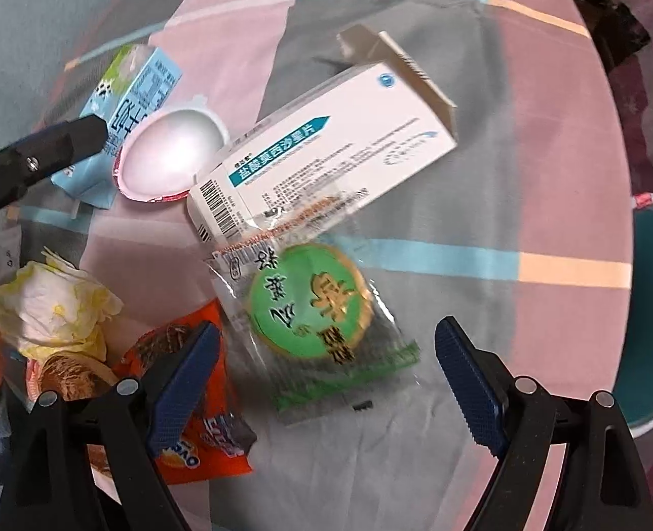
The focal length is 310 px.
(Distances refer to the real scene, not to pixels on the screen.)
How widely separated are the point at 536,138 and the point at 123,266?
0.28m

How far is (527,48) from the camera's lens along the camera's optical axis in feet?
0.48

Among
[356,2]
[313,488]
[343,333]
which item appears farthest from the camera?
[356,2]

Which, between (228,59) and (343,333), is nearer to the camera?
(343,333)

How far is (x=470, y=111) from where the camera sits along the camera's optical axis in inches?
5.93

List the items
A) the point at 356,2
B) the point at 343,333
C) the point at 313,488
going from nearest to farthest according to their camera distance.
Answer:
1. the point at 343,333
2. the point at 313,488
3. the point at 356,2

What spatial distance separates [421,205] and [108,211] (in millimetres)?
214

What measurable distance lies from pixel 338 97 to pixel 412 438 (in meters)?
0.18

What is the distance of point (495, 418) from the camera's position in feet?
0.21

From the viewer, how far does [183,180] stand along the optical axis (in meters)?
0.17

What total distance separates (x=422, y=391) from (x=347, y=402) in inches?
1.50

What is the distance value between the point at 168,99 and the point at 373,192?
17.4 centimetres

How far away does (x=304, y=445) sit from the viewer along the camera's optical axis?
0.15 meters

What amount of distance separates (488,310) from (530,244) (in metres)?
0.04

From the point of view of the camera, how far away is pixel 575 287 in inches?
5.28

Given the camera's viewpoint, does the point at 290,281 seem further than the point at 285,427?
No

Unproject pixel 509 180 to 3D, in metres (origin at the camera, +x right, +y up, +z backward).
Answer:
(0.100, 0.044, -0.145)

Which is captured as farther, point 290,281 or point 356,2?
point 356,2

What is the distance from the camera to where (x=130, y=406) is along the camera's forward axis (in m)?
0.06

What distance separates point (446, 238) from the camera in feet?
0.49

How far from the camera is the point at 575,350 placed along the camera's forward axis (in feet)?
0.43

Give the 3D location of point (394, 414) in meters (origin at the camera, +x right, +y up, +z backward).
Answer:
(0.035, -0.077, -0.145)

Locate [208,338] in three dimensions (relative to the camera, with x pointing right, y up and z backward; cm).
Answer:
(-4.0, -2.6, -10.1)
